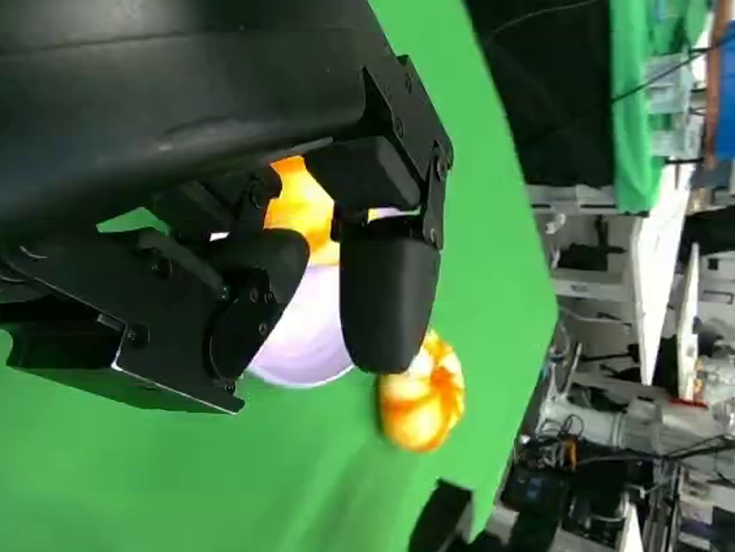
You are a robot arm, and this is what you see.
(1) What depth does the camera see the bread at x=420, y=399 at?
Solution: 0.4 metres
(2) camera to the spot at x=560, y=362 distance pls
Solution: 3.0 metres
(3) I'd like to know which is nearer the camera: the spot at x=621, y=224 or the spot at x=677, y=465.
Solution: The spot at x=677, y=465
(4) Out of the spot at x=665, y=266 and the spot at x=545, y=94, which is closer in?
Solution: The spot at x=545, y=94
